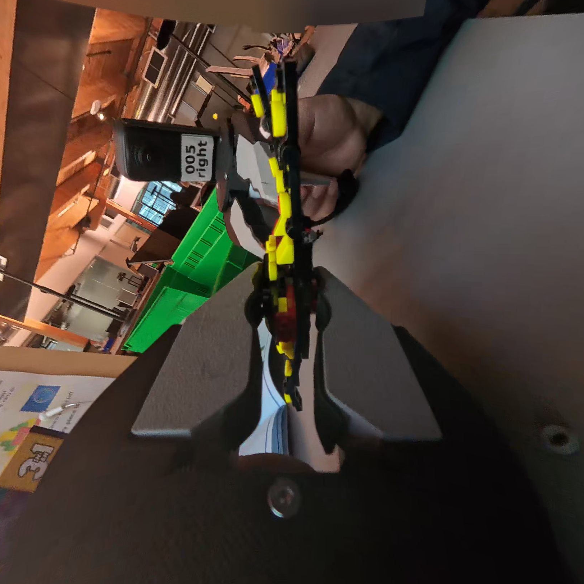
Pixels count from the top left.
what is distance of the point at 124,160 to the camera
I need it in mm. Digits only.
225

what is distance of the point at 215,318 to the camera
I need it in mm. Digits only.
96

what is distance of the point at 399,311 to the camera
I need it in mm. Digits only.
166

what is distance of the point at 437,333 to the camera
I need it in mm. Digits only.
140

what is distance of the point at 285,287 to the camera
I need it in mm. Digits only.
116

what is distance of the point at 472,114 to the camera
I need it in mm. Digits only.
194

